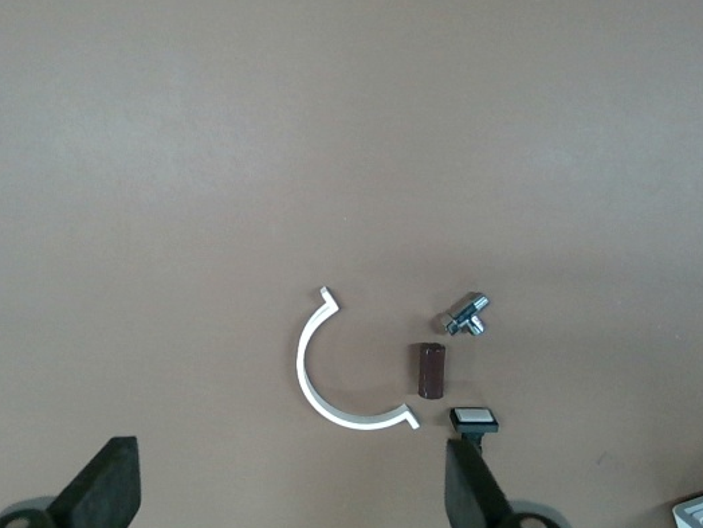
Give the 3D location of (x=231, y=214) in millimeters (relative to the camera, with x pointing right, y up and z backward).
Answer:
(-138, 57, -589)

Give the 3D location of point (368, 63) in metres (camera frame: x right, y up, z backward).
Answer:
(0.018, 0.220, -0.577)

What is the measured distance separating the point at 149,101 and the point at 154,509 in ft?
1.616

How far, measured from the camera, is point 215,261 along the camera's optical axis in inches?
23.43

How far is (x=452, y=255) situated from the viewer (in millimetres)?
613

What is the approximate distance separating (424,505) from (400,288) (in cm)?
28.1

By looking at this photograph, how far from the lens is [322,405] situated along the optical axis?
2.004ft

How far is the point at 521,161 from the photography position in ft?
1.981

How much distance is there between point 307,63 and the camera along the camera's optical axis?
1.878 feet

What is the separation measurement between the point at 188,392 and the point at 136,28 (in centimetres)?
41.7

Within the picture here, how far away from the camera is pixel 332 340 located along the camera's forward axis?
61.8cm

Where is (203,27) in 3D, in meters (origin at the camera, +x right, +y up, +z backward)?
(-0.162, 0.257, -0.559)

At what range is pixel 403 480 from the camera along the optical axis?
64.8 cm

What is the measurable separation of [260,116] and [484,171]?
261 millimetres

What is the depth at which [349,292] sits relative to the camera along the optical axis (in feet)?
2.005

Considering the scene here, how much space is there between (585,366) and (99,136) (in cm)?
63.0

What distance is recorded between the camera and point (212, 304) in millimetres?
602

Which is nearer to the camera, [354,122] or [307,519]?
[354,122]

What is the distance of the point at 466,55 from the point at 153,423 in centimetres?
56.2

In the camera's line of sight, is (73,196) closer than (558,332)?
Yes

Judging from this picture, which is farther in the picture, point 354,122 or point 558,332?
point 558,332
